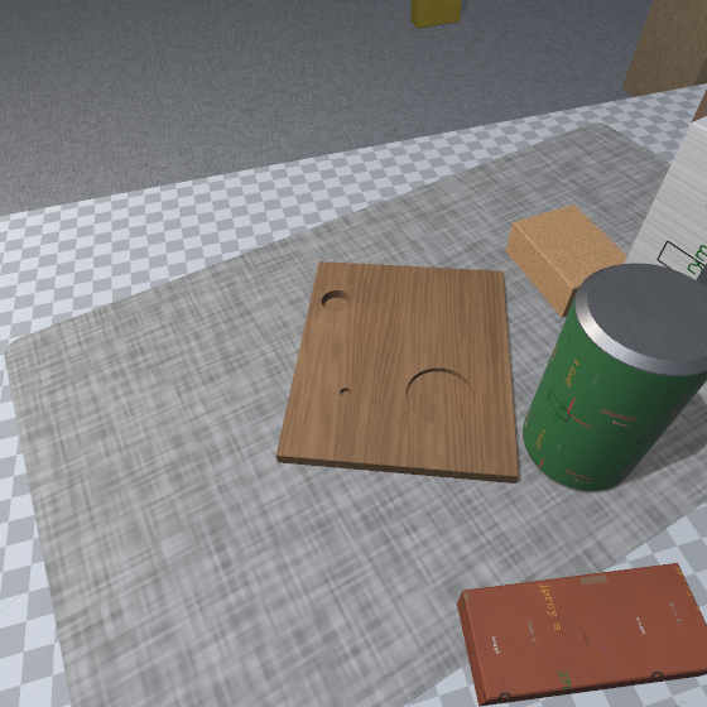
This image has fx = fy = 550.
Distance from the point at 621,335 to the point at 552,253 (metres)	0.180 metres
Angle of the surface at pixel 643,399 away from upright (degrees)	0 deg
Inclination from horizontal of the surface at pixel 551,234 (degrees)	0 deg
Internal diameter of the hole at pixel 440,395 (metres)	0.044 metres
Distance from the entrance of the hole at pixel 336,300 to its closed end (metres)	0.008 metres
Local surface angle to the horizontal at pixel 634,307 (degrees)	0 deg
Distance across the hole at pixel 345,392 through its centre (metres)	0.007 metres
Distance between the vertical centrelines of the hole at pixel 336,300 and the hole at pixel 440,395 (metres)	0.109 metres
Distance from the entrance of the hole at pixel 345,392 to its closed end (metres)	0.004 metres
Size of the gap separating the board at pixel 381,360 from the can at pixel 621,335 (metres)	0.005 metres
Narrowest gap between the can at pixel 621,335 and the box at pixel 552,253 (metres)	0.070 metres
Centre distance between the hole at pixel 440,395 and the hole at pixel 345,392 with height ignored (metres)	0.061 metres
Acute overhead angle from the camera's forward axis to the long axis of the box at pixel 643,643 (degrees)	86 deg
